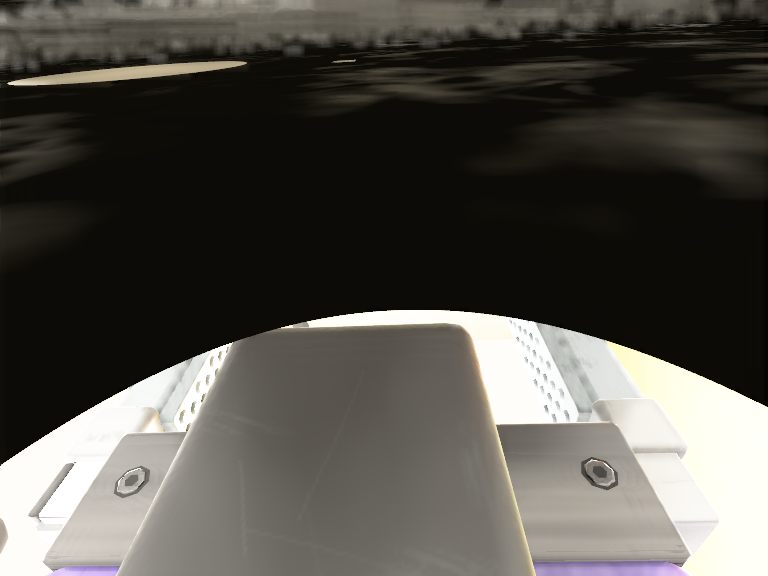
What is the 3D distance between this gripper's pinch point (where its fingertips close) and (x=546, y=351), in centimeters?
9.2

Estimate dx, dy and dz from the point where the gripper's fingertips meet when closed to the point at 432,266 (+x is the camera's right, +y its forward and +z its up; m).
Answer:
(0.004, -0.144, -0.021)

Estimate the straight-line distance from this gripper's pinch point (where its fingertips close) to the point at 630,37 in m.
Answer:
0.19

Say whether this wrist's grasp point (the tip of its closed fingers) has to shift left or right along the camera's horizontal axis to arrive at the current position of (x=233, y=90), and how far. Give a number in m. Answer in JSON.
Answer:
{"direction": "left", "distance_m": 0.039}

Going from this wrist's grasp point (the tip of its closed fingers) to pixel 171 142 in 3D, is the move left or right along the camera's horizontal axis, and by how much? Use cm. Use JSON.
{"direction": "left", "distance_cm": 2.9}

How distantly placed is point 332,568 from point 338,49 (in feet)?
1.08

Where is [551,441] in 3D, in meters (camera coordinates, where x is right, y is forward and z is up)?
(0.025, 0.060, -0.023)

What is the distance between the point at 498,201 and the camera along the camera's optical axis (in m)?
0.03

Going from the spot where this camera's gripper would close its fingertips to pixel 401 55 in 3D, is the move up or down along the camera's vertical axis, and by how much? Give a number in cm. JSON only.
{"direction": "up", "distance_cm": 9.1}

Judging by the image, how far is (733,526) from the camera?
1.17 metres

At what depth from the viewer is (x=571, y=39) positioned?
237 mm

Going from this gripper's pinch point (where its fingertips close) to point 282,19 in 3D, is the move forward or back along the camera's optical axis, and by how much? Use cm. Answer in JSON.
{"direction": "forward", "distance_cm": 24.0}

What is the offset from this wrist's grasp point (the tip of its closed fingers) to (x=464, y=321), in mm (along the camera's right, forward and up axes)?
(503, 2303, -232)

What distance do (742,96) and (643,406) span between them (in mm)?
54

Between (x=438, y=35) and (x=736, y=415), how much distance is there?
136.9 centimetres

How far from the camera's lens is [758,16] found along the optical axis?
397 millimetres

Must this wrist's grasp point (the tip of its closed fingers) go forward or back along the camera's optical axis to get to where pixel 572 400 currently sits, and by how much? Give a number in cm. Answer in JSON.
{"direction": "back", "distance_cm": 8.7}

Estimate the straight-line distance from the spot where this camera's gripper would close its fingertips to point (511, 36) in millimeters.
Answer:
270

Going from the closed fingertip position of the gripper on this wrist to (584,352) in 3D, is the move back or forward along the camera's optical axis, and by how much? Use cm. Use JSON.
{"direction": "back", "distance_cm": 7.8}

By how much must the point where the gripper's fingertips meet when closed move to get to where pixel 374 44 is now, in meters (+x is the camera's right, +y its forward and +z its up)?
(-0.007, 0.171, 0.186)
